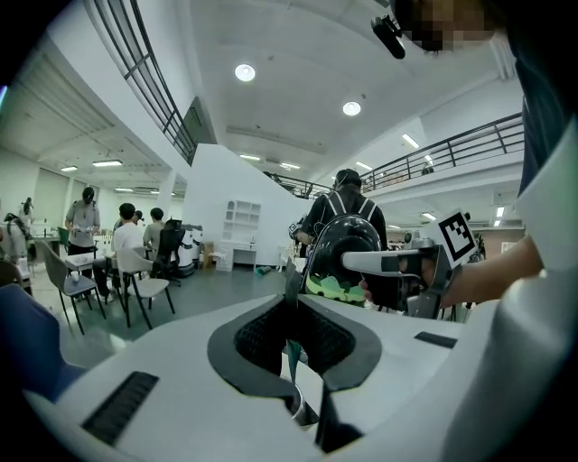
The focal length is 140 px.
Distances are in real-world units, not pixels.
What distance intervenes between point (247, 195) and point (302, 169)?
6740mm

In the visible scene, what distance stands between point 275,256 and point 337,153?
690.9cm

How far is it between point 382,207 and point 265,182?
438.5 centimetres

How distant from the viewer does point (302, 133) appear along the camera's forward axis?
20.413 feet

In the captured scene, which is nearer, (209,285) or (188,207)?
(209,285)

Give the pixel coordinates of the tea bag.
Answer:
(292, 281)

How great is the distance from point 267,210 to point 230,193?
132.0cm

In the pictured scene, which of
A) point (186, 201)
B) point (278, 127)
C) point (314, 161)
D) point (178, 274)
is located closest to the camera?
point (178, 274)

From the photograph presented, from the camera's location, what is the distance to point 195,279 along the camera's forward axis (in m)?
2.694

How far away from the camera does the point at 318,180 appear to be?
32.374 ft

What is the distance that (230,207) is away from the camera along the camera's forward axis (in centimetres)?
402.4

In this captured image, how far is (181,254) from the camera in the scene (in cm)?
248.9

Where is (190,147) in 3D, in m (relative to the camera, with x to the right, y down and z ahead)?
(-3.340, -2.755, 3.615)

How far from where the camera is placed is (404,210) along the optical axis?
4.410 metres

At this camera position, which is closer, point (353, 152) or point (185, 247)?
point (185, 247)

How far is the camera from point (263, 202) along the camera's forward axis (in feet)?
14.523

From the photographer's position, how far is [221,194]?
400.0 centimetres

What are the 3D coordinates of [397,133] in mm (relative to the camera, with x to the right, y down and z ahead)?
(4869, -4302, 4391)
